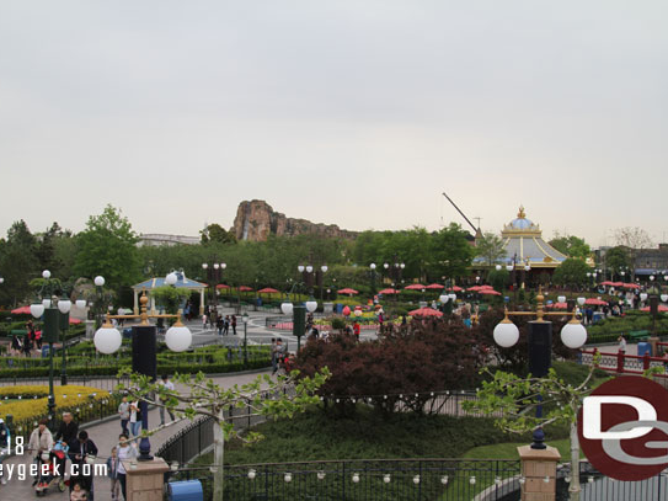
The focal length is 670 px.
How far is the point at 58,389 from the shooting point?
68.2 ft

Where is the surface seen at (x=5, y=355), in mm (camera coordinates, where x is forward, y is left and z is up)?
(30696, 15150, -4827)

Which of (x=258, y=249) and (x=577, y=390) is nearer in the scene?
(x=577, y=390)

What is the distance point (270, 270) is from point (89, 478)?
56050 millimetres

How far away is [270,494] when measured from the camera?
1173 cm

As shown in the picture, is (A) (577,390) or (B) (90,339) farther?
(B) (90,339)

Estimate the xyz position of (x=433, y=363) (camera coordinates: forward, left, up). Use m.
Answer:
(17.63, -2.60, -2.95)

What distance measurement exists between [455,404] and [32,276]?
42.3 meters

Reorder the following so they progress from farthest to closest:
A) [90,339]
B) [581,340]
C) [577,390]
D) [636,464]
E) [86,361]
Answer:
[90,339] → [86,361] → [581,340] → [577,390] → [636,464]

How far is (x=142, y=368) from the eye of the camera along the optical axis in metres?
10.9

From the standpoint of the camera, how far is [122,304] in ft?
171

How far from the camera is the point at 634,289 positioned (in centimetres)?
6523

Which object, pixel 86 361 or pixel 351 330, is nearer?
pixel 86 361

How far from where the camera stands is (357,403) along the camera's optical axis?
733 inches

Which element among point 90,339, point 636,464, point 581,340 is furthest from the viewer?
point 90,339

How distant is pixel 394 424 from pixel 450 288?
118ft

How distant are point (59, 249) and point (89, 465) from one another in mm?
66480

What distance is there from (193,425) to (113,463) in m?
2.73

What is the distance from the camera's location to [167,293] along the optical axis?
1545 inches

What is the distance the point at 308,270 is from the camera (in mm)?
35009

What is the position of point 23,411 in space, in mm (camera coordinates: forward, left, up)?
(17058, 7941, -4130)

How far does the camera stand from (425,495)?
13.1 meters

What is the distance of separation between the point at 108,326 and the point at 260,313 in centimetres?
4390
